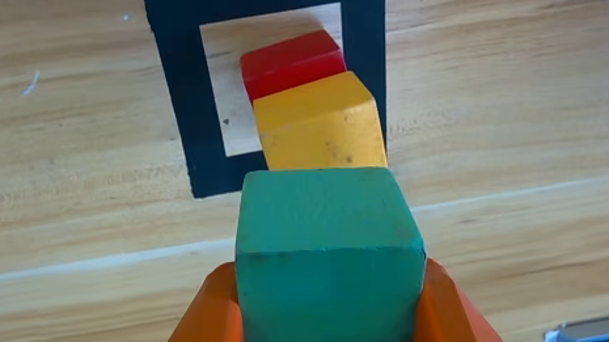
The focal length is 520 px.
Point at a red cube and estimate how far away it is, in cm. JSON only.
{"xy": [292, 62], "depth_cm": 19.8}
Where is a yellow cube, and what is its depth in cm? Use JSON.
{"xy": [321, 123], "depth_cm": 17.1}
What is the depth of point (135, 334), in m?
0.316
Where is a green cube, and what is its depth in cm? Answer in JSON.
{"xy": [326, 273], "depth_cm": 10.9}
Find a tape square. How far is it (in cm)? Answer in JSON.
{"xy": [178, 62], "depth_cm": 23.0}
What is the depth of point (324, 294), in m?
0.112
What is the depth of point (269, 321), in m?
0.116
